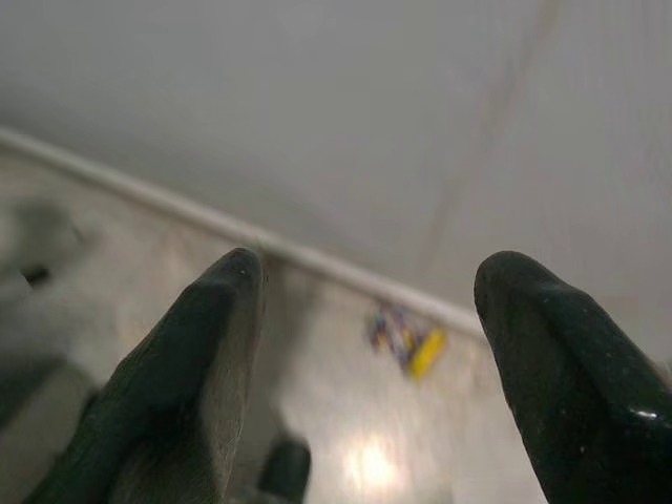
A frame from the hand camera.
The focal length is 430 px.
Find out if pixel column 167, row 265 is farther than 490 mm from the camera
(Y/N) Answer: Y
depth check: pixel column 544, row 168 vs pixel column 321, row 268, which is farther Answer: pixel column 321, row 268
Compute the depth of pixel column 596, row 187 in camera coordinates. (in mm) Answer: 271
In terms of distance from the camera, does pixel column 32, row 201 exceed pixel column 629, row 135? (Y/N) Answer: Y
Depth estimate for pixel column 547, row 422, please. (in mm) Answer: 70
